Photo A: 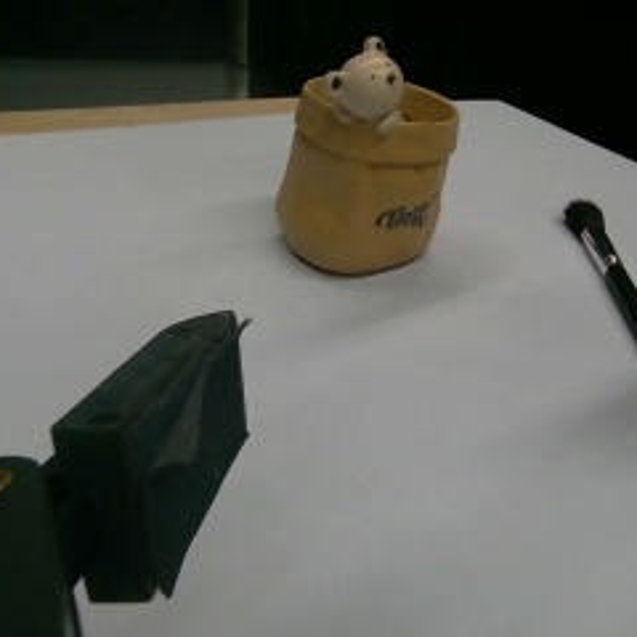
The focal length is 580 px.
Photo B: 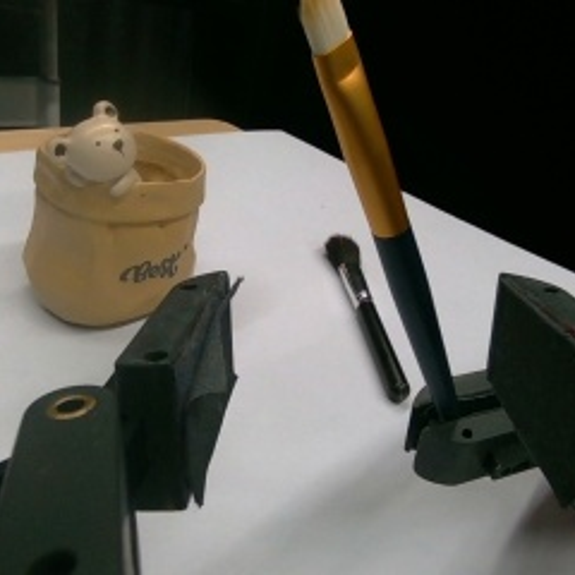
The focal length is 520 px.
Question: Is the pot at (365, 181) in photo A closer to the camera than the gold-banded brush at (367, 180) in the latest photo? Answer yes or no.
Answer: no

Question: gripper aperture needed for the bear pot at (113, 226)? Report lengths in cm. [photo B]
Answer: 7.3 centimetres

